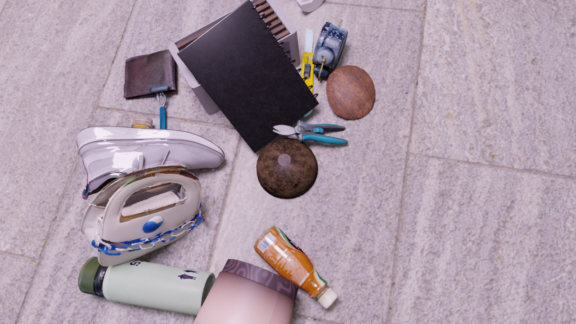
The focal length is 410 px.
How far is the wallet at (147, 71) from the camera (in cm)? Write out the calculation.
Opposite edges: (124, 74), (176, 74)
Physical size parallel to the image plane ≈ 11.4 cm
Size in pixels = 176 - 124 = 52 px
Depth = focal length × physical size / size in pixels = 410 × 11.4 / 52 = 89.9 cm
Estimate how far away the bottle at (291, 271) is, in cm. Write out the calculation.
Opposite edges: (262, 234), (331, 304)
Physical size parallel to the image plane ≈ 17.3 cm
Size in pixels = √((331 - 262)² + (304 - 234)²) = 98 px
Depth = focal length × physical size / size in pixels = 410 × 17.3 / 98 = 72.4 cm
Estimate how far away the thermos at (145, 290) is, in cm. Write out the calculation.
Opposite edges: (79, 273), (208, 294)
Physical size parallel to the image plane ≈ 23.0 cm
Size in pixels = √((208 - 79)² + (294 - 273)²) = 131 px
Depth = focal length × physical size / size in pixels = 410 × 23.0 / 131 = 72.0 cm
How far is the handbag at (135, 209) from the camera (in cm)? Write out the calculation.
Opposite edges: (82, 232), (199, 180)
Physical size parallel to the image plane ≈ 21.6 cm
Size in pixels = √((199 - 82)² + (232 - 180)²) = 128 px
Depth = focal length × physical size / size in pixels = 410 × 21.6 / 128 = 69.2 cm
